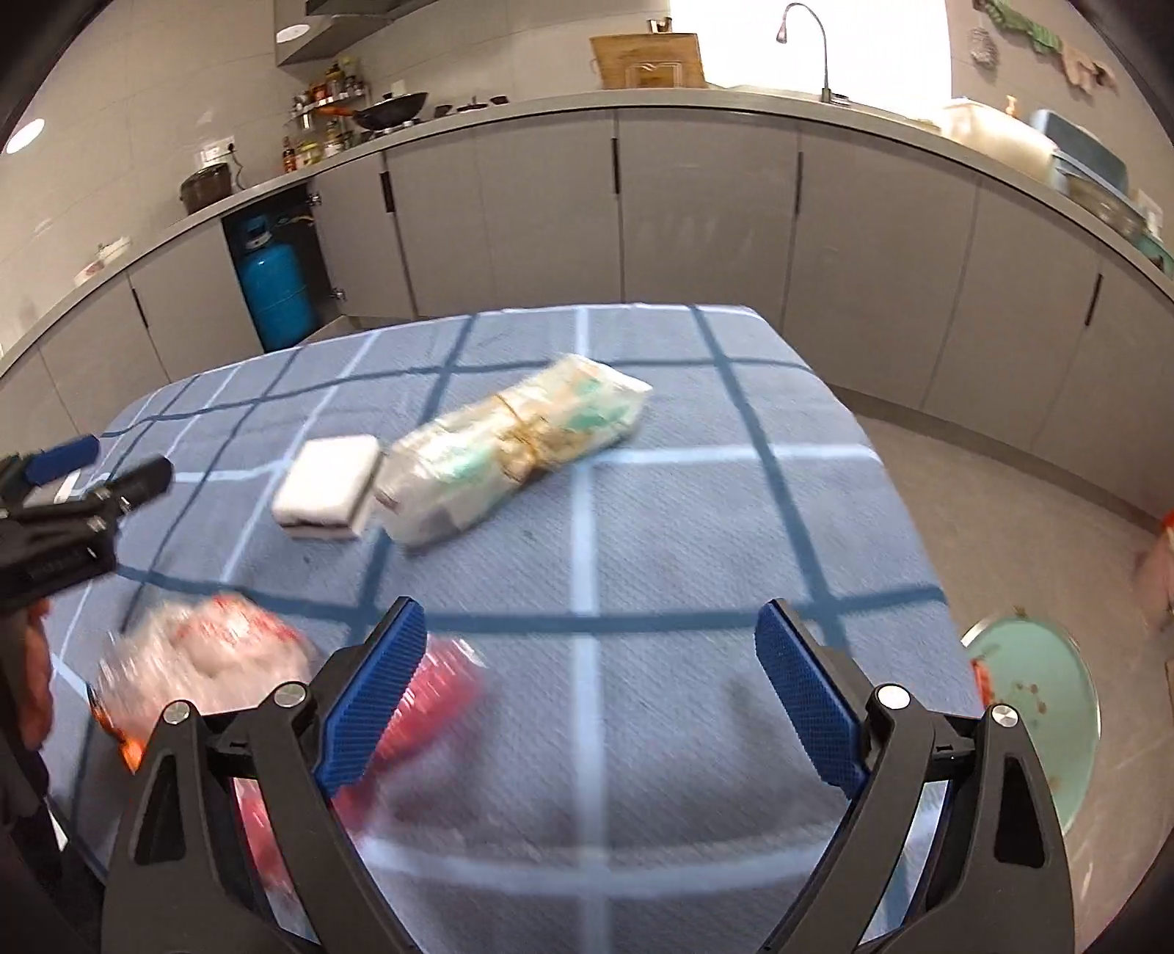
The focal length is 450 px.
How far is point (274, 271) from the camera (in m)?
1.341
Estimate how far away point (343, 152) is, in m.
1.105
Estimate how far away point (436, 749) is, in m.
0.142
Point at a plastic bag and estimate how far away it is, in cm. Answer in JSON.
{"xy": [458, 465], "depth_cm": 20.4}
